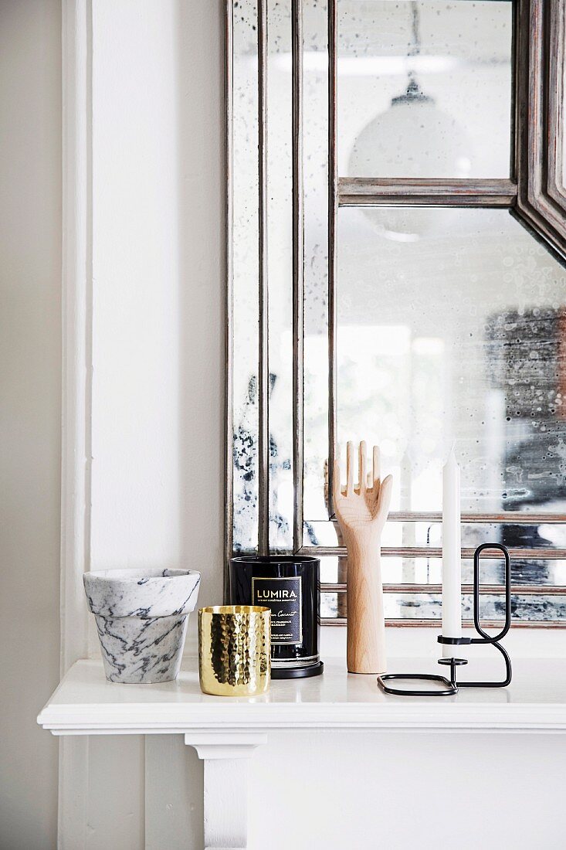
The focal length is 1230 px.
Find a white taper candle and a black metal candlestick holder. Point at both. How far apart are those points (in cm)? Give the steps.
White taper candle: at (450, 555), depth ≈ 125.2 cm
Black metal candlestick holder: at (461, 642), depth ≈ 123.9 cm
Offset across the image ≈ 8.6 cm
Depth offset = 125.2 − 123.9 = 1.3 cm
Distance = √(offset across the image² + depth offset²) = √(8.6² + 1.3²) = 8.7 cm
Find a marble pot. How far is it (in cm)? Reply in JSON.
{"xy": [142, 620], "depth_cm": 124.0}
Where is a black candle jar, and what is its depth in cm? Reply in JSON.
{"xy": [285, 606], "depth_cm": 126.8}
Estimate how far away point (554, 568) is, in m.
1.381
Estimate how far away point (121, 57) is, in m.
1.389
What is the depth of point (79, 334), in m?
1.392
